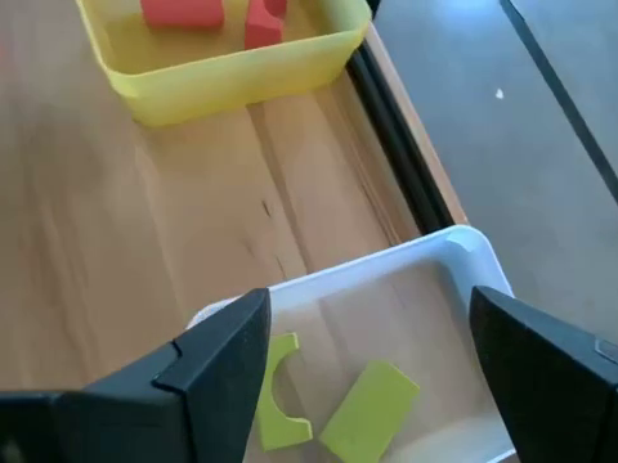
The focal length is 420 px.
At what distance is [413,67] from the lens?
1483 mm

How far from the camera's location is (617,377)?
0.058 m

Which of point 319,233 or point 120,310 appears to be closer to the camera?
point 120,310

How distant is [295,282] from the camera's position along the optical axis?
270 millimetres

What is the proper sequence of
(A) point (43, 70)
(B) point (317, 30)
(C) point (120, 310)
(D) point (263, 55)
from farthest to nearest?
1. (B) point (317, 30)
2. (A) point (43, 70)
3. (D) point (263, 55)
4. (C) point (120, 310)

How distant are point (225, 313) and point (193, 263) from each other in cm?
20.8

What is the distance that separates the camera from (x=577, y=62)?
1668 millimetres

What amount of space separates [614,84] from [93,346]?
211.3 cm

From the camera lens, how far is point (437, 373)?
11.38 inches

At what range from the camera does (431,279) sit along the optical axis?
1.023ft

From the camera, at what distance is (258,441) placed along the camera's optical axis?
0.259 meters

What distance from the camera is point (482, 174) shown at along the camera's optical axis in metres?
1.376

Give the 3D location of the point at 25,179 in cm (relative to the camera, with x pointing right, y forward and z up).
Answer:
(-18.9, 28.7, 3.5)

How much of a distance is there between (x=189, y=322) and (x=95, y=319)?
56mm

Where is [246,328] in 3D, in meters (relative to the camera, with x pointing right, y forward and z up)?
(-0.012, 0.085, -0.020)

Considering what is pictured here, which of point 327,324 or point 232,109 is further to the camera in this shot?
point 232,109

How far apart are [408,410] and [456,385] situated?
41 millimetres

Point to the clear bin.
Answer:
[462, 263]
